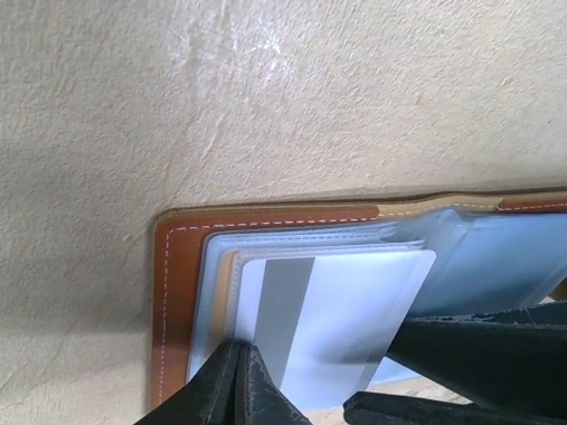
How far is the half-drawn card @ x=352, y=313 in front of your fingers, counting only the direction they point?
0.9 cm.
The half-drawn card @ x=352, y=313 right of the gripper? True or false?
true
